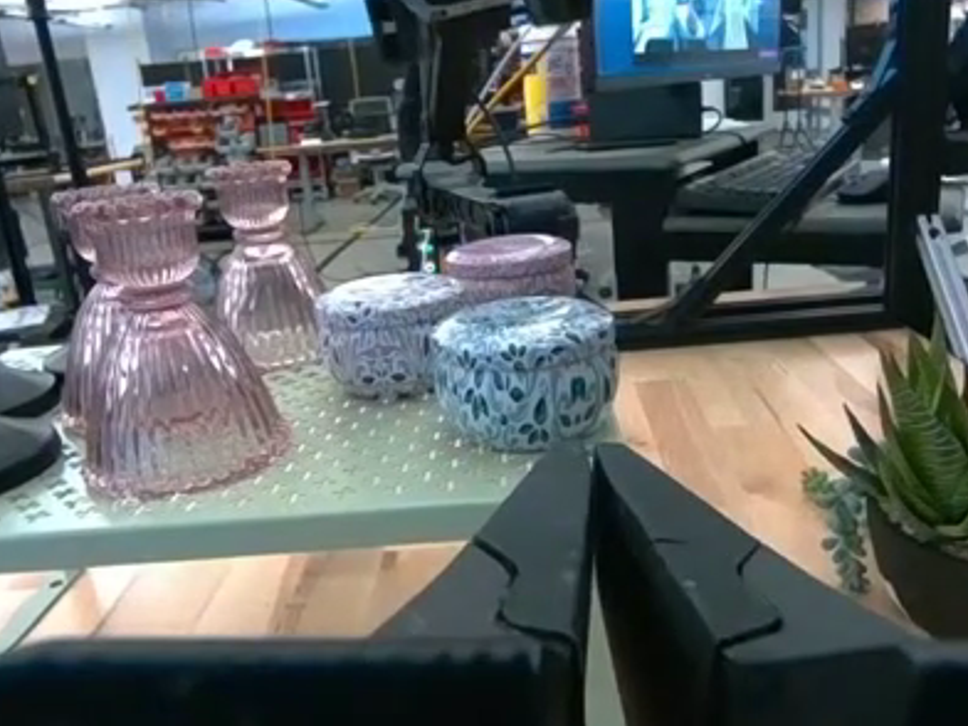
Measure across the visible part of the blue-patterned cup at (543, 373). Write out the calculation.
Actual size ≈ 5.9 cm
Edge pixels: (435, 378), (615, 370)
Apparent size = √((615 − 435)² + (378 − 370)²) = 180 px
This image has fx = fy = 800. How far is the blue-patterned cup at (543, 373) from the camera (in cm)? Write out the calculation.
Distance from the camera = focal length × actual size ÷ apparent size = 800 × 5.9 ÷ 180 = 26.2 cm
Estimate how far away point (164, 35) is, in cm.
374.2
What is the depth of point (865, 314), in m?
0.755
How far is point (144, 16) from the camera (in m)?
3.715
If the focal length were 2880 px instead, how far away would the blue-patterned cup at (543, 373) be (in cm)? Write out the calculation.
Distance from the camera = focal length × actual size ÷ apparent size = 2880 × 5.9 ÷ 180 = 94.4 cm
